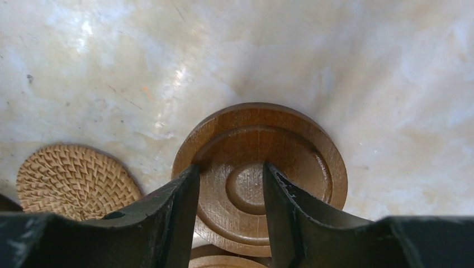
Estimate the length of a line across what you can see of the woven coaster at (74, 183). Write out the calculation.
Physical size: about 8.8 cm
Opposite edges: (18, 173), (140, 193)
Size in the image = sqrt((140 - 18)^2 + (193 - 173)^2) = 124 px
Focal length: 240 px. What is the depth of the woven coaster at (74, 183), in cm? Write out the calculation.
Distance = focal length * physical size / size in the image = 240 * 8.8 / 124 = 17.0 cm
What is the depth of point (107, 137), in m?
0.158
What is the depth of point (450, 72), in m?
0.125
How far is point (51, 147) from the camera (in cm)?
16.1
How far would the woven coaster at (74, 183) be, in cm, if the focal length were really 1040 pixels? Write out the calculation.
Distance = focal length * physical size / size in the image = 1040 * 8.8 / 124 = 73.8 cm
